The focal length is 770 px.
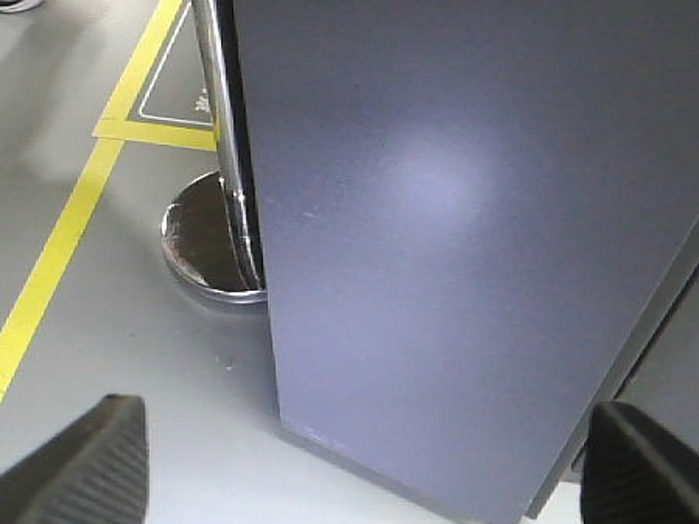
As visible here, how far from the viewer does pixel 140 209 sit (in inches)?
39.35

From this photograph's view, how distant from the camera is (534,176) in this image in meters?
0.522

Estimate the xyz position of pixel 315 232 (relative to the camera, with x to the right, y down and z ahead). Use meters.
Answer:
(-0.034, -0.029, 0.749)

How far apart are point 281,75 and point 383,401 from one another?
0.508 m

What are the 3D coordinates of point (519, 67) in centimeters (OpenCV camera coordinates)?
(10.5, -12.1, 47.3)

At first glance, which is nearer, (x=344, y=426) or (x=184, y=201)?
(x=344, y=426)

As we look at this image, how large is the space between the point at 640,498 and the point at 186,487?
3.343 feet

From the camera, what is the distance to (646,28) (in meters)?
0.417

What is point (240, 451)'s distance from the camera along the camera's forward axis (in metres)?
0.998

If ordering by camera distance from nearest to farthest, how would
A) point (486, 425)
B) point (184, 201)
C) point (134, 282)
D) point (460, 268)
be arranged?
1. point (460, 268)
2. point (486, 425)
3. point (134, 282)
4. point (184, 201)

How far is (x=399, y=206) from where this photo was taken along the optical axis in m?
0.640

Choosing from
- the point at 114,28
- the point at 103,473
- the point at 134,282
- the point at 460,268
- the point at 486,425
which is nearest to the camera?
the point at 103,473

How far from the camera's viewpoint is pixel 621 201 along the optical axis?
0.523 metres

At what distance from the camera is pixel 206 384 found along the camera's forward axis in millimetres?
913

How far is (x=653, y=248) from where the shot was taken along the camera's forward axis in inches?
22.04

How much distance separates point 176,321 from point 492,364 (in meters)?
0.439

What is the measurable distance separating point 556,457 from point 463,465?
0.543ft

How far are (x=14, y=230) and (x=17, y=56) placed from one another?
770 millimetres

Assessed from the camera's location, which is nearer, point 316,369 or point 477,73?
point 477,73

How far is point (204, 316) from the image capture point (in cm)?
135.1

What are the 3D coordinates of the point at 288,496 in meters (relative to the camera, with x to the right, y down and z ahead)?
(-0.080, 0.309, 1.011)

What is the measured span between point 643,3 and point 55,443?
0.403 meters
